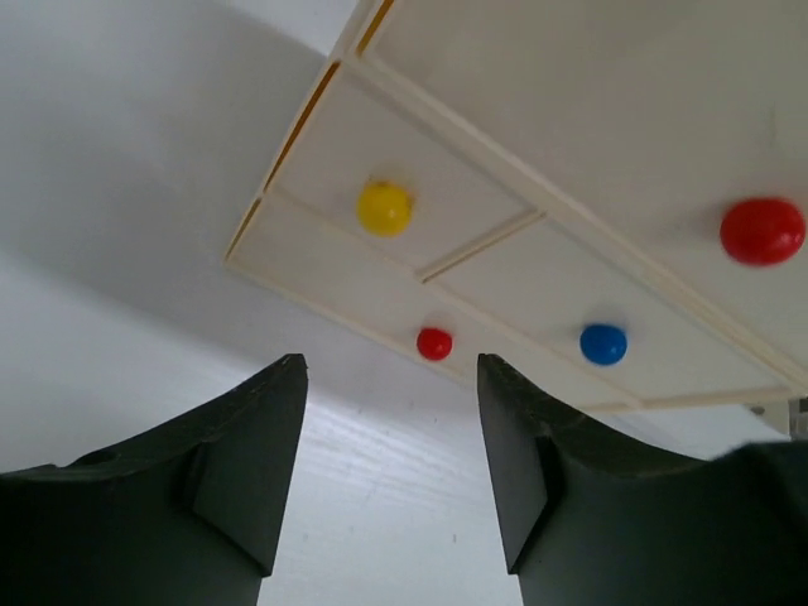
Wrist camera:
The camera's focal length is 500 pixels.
The true width of the blue knob at pixel 602,342 is 19mm.
The true width of the small red knob at pixel 436,342 is 19mm.
Out of the small red knob at pixel 436,342 and the yellow knob at pixel 385,208, the one further from the camera is the small red knob.
The distance from the yellow knob at pixel 385,208 to the small red knob at pixel 436,342 is 108mm.
The blue knob at pixel 602,342 has a depth from the camera of 206mm.
The distance from the camera to the larger red knob at pixel 760,230 is 127mm.
